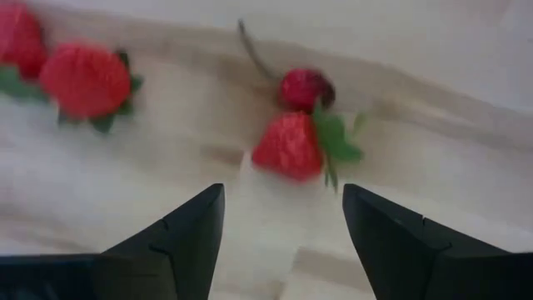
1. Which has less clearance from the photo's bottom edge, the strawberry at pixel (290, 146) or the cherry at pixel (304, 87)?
the strawberry
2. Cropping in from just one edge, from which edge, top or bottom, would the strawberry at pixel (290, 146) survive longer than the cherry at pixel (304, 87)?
top
